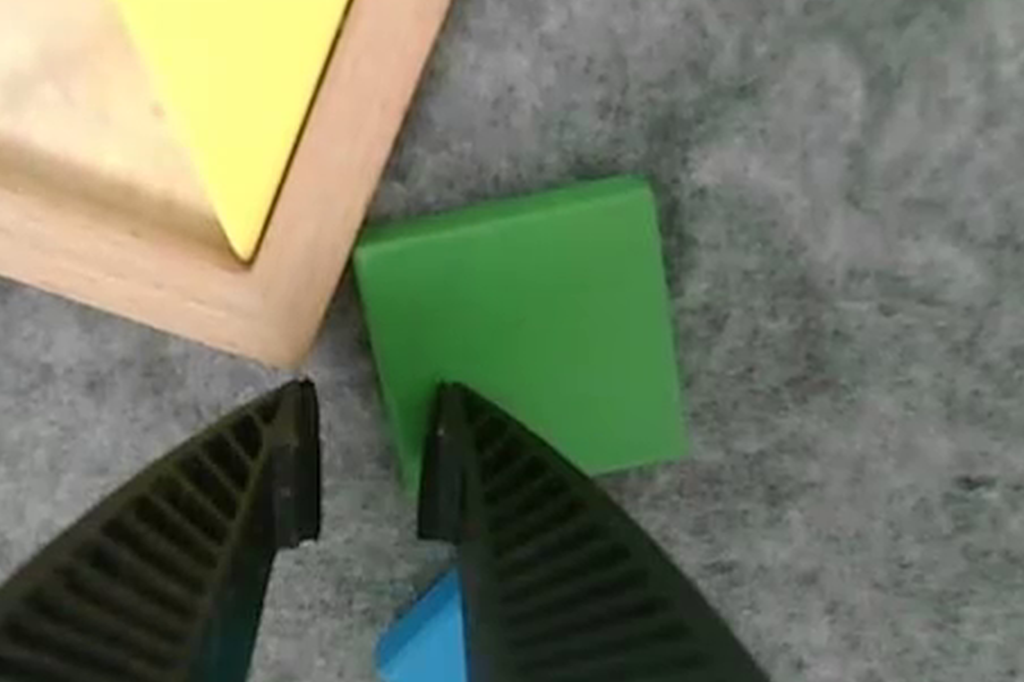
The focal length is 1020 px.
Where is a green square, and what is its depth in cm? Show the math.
Pixel: (531, 313)
Opposite edges: (376, 370), (672, 311)
Size in pixels = √((672 - 376)² + (370 - 311)²) = 302 px
Physical size ≈ 3.6 cm
Distance = focal length × physical size / size in pixels = 1020 × 3.6 / 302 = 12.2 cm
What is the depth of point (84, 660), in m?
0.083
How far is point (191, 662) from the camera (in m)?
0.082
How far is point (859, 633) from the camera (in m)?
0.143
